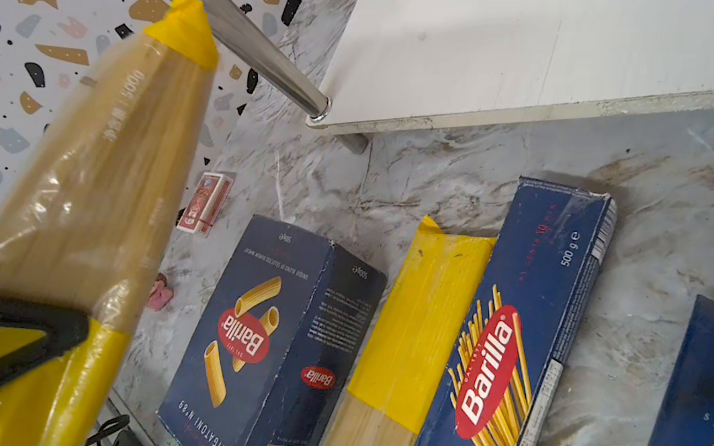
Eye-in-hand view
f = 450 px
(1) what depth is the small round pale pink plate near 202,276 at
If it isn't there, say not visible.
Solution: not visible
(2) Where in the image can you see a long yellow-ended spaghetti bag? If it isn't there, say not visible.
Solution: 93,174
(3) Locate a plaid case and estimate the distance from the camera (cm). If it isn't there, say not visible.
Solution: not visible
